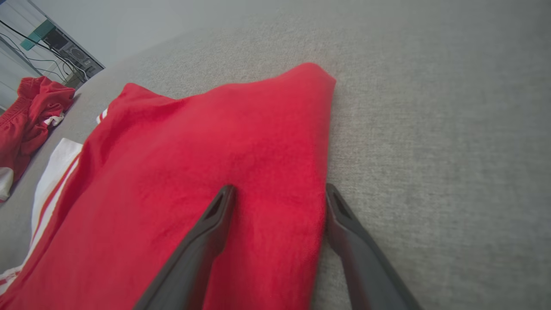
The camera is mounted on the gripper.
[request] Next: depth of pixel (x=187, y=79) minus depth of pixel (x=54, y=267).
1) 4.6 cm
2) 25.9 cm
3) 14.5 cm
4) 8.2 cm
[reply] 4
[request] Looking at this photo, what's the depth of pixel (x=423, y=79)?
1) 10.2 cm
2) 17.5 cm
3) 6.0 cm
[reply] 1
[request] As seen in the photo, which lies farther from the camera: pixel (x=398, y=46) or pixel (x=417, y=113)?
1) pixel (x=417, y=113)
2) pixel (x=398, y=46)
[reply] 2
[request] Which is farther out, pixel (x=158, y=216) or pixel (x=211, y=32)?
1) pixel (x=158, y=216)
2) pixel (x=211, y=32)
[reply] 2
[request] How far do you reckon pixel (x=211, y=32) is from pixel (x=417, y=113)?
1) 12.6 cm
2) 26.5 cm
3) 6.0 cm
4) 2.9 cm
[reply] 2
[request] How far apart are pixel (x=398, y=46) and pixel (x=423, y=79) in real space, point to point?
1) 1.5 cm
2) 3.2 cm
3) 0.7 cm
[reply] 2
[request] How far off is pixel (x=158, y=216) from pixel (x=54, y=267)?
1) 8.6 cm
2) 26.1 cm
3) 12.4 cm
4) 18.0 cm
[reply] 1
